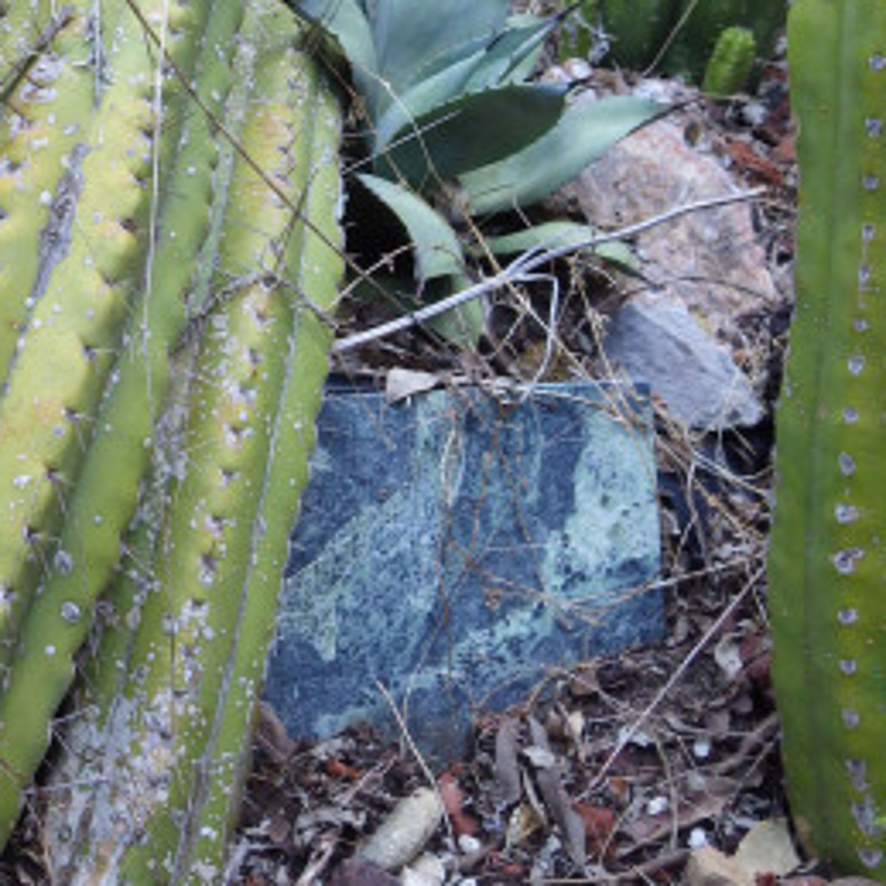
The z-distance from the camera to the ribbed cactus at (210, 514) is 4.0 ft.
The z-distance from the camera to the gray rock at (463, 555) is 4.5 ft.
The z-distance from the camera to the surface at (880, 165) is 3.8 ft.
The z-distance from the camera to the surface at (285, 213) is 4.4 ft.
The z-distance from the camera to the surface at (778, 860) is 4.1 ft.
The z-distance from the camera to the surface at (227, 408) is 4.1 ft.
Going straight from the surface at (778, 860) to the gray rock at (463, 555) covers 0.8 ft.
